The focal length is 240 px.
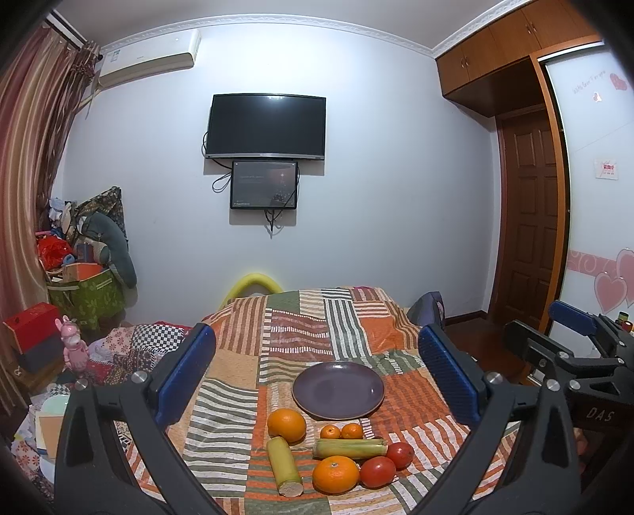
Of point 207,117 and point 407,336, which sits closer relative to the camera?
point 407,336

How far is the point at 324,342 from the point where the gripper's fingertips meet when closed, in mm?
585

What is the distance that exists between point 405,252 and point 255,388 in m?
1.51

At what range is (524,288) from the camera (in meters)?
1.56

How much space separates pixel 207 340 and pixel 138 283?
1.72m

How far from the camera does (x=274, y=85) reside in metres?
1.32

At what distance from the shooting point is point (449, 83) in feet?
4.73

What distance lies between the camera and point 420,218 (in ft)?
5.59

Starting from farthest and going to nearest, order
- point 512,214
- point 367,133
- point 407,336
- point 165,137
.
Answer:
point 512,214 → point 367,133 → point 165,137 → point 407,336

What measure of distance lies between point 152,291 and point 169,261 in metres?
0.26

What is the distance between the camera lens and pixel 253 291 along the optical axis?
1.51 metres

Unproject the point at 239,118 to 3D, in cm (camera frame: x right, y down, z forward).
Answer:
(-47.1, -83.3, 125.8)

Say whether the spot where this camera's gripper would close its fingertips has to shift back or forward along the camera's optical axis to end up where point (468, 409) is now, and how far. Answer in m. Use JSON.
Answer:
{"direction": "back", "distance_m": 0.070}

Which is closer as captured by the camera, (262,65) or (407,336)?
(407,336)

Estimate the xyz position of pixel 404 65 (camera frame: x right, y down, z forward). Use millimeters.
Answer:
(720, -1563, 1456)

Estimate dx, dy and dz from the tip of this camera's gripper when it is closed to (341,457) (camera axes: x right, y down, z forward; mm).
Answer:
(34, 247, 122)

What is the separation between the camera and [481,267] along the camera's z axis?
6.436 ft

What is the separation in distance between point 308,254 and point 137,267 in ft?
3.91

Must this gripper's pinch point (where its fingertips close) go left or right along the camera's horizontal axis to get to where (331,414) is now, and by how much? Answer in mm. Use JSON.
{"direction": "right", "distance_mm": 27}

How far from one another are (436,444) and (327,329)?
48.6cm

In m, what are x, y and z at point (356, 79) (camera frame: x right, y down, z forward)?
(0.284, -1.277, 1.416)

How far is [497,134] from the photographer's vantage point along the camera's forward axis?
1.67 m

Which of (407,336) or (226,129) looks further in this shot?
(226,129)

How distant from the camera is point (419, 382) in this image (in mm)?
466

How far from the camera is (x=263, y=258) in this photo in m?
1.51

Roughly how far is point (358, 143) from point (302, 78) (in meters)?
0.62

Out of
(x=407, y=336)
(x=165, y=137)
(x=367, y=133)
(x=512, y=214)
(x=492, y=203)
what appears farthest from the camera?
(x=492, y=203)
